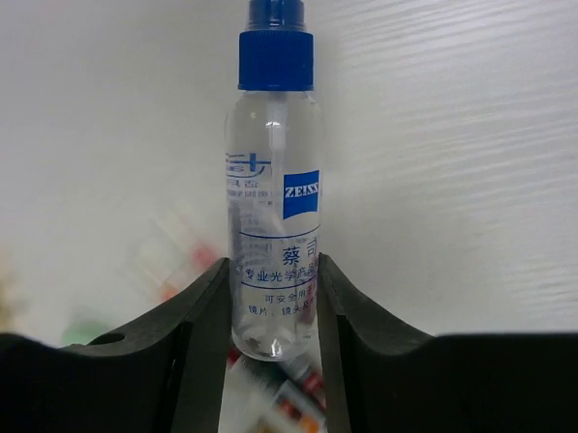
[request] What is the distance between the camera and pixel (444,280)?
[A] 0.101 m
[B] 0.178 m
[reply] B
[request] Quick one: depth of pixel (382,149)?
[A] 0.172 m
[B] 0.357 m
[C] 0.083 m
[reply] A
[request] What's the 3D distance pixel (49,303) to pixel (340,223)?
[A] 0.196 m
[B] 0.319 m
[C] 0.521 m
[reply] A
[request] Is pixel (340,223) at less than 0.4 m from the camera?
[A] Yes
[B] No
[reply] A
[request] Determine the distance from pixel (382,149) to pixel (261,257).
[A] 0.153 m
[B] 0.046 m
[C] 0.279 m
[D] 0.084 m
[reply] D
